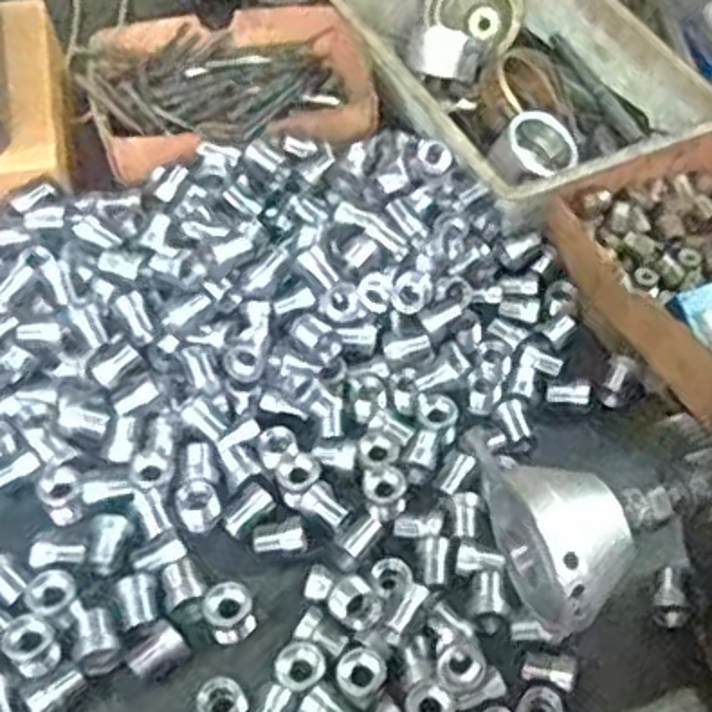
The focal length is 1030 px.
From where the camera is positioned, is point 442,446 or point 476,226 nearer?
point 442,446

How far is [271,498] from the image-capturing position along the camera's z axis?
50.9cm

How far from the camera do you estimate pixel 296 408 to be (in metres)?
0.542

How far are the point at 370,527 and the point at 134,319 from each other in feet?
0.534

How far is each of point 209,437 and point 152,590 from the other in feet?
0.285

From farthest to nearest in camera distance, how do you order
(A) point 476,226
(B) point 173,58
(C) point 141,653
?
(B) point 173,58 > (A) point 476,226 > (C) point 141,653

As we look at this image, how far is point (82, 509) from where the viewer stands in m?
0.515

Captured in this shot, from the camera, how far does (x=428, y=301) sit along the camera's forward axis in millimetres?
573

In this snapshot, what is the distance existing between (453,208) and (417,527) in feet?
0.669

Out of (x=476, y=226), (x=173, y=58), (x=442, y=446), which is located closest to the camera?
(x=442, y=446)

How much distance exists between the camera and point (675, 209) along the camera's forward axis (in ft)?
2.060

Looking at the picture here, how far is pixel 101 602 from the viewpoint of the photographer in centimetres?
48.1

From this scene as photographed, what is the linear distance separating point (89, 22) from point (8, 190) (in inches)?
9.01

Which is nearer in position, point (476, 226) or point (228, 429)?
point (228, 429)

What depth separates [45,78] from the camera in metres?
0.675

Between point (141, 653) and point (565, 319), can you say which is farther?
point (565, 319)

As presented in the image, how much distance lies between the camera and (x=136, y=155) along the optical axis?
62.8 cm

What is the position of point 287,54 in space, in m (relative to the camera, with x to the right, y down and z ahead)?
(-0.047, -0.211, 0.729)

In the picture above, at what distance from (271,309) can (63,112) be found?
222mm

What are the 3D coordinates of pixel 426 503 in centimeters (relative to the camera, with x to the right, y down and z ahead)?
(3.5, 7.2, 50.4)

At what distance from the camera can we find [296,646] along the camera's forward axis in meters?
0.455

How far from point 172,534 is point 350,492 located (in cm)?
8.5

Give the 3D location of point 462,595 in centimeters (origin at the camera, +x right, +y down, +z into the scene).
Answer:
(4.9, 11.0, 47.3)
